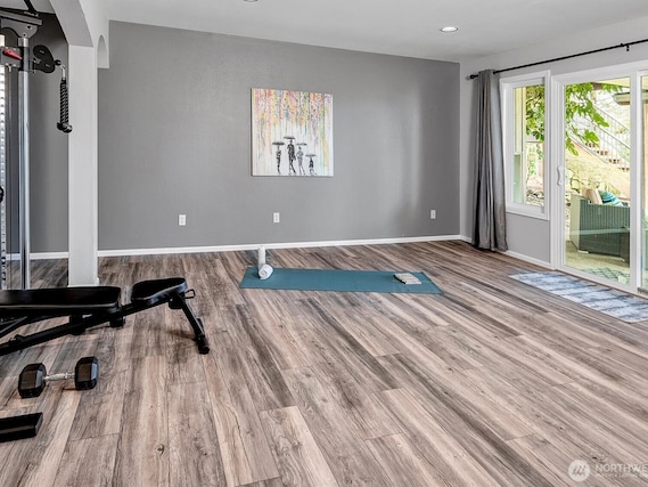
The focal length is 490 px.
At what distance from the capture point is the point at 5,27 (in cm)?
315

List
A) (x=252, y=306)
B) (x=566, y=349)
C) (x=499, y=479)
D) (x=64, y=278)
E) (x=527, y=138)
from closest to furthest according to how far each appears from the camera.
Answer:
(x=499, y=479) < (x=566, y=349) < (x=252, y=306) < (x=64, y=278) < (x=527, y=138)

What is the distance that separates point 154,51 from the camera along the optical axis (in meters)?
5.21

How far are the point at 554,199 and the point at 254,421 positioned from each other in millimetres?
4299

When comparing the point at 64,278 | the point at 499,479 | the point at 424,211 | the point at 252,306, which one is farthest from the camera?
the point at 424,211

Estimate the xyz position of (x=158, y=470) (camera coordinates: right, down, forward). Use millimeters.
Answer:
(-581, 797, 1695)

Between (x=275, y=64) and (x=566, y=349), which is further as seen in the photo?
(x=275, y=64)

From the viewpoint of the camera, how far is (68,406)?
2121 millimetres

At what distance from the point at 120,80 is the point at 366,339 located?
3.97m

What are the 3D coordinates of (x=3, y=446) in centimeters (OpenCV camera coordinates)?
(-122, 77, 182)

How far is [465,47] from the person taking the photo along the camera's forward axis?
575 cm

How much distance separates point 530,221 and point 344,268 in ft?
7.28

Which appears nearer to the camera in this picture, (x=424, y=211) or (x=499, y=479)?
(x=499, y=479)

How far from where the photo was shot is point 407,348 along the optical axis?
2.90 meters

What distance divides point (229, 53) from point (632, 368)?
15.9 ft

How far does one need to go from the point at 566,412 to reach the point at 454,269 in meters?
2.89

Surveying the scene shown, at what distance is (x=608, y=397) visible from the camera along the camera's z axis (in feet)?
7.63

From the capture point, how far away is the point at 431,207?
6.66 meters

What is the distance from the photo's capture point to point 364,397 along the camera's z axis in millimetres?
2285

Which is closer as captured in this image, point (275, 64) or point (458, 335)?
point (458, 335)

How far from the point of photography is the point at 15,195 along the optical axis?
487cm

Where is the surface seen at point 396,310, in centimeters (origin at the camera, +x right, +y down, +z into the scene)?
(54, 50, 365)

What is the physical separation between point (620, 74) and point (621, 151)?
67cm
